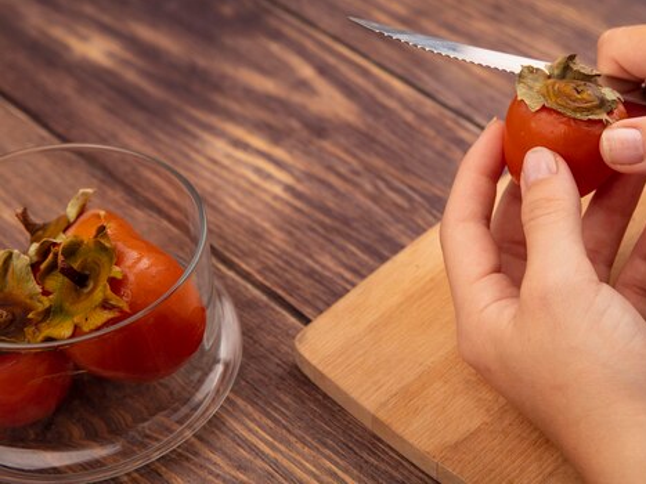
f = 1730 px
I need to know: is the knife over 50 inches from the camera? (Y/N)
N.
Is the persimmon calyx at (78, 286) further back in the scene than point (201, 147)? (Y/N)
N.
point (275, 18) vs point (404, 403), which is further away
Point (275, 18).
